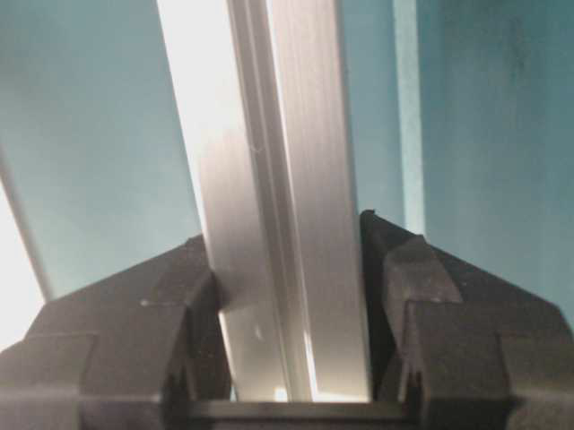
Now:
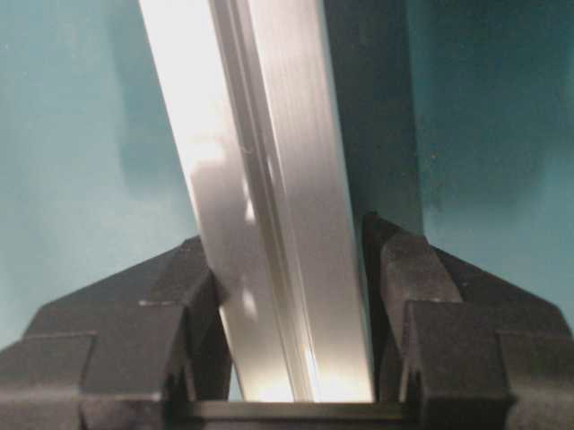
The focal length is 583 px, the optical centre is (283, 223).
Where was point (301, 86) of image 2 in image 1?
moved
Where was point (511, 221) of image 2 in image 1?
[554, 67]
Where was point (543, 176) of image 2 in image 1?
[572, 42]
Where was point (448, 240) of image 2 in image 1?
[520, 76]
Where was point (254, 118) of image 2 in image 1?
moved
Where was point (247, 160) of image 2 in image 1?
moved
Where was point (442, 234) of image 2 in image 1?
[517, 72]
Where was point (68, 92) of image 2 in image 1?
out of view
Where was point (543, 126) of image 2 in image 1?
out of view
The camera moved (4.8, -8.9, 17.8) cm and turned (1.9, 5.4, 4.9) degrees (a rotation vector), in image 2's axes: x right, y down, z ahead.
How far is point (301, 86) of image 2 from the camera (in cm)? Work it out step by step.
Same point in image 1: it moved, so can't triangulate
Estimated depth: about 10.1 cm
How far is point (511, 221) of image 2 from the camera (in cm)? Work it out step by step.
Same point in image 1: (554, 67)
Lens distortion: small
Without the rotation = (554, 67) rotated by (-1.9, -5.4, -4.9) degrees = (475, 74)
Shift in y = 74 - 221 = -147 px
Pixels from centre = 74 - 223 = -149 px
Depth = (focal length * move down - pixels from centre * move ahead) / shift = (583 * (-8.9) - (-149) * 17.8) / (-147) = (-5188.7 - (-2652.2)) / (-147) = -2536.5 / (-147) = 17.3 cm
